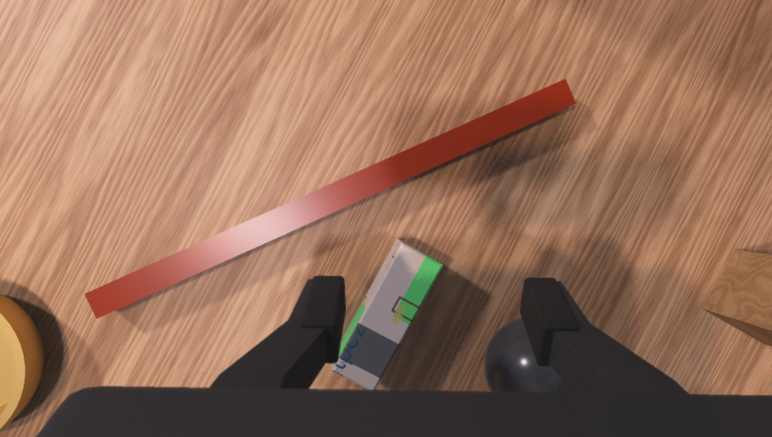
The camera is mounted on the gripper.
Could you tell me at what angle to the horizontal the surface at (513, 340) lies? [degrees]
64 deg.

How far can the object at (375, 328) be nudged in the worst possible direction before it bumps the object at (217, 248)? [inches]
0.9 inches.

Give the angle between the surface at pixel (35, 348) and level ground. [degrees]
81 deg.

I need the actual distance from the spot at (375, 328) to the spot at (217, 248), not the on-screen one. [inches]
2.9 inches.

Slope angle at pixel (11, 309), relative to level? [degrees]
83 deg.

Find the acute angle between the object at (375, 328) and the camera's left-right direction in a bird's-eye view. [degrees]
61 deg.

